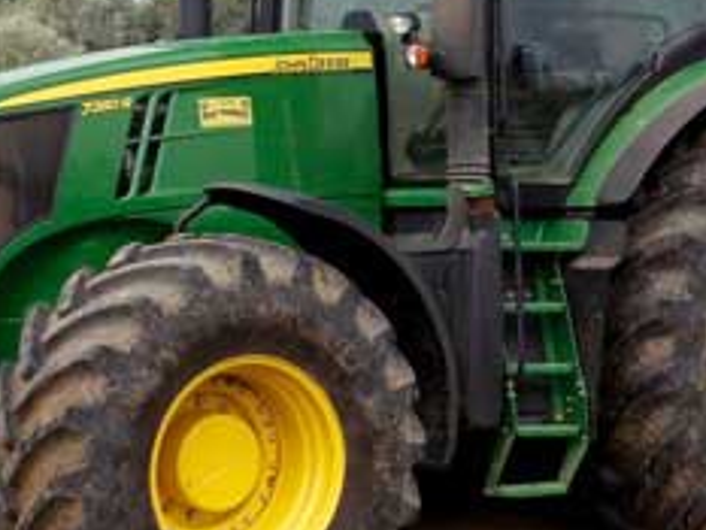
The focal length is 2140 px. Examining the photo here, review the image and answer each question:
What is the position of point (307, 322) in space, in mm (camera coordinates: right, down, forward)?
(-122, 159, 6029)

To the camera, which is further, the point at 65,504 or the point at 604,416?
the point at 604,416

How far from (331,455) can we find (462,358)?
65cm

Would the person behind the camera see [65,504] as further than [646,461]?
No

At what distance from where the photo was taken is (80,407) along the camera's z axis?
18.5 ft

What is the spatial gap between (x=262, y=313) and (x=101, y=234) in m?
0.82

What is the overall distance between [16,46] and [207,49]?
29.7 metres

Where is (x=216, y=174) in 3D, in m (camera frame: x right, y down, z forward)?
(-0.41, -0.28, 6.66)

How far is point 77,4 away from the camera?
47502 mm

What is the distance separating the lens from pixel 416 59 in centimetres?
679

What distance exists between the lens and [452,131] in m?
6.87

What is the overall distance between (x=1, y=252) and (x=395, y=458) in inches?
50.4

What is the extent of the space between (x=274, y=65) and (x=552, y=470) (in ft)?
5.14

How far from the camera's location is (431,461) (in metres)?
6.56

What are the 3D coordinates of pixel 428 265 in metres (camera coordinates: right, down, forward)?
(0.24, 0.00, 6.73)

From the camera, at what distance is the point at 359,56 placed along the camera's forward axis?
7.03m

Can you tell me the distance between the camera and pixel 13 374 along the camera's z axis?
5.78 metres

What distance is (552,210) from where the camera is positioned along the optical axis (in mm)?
6989

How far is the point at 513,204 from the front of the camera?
6.90m

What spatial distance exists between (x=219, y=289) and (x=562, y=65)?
183cm
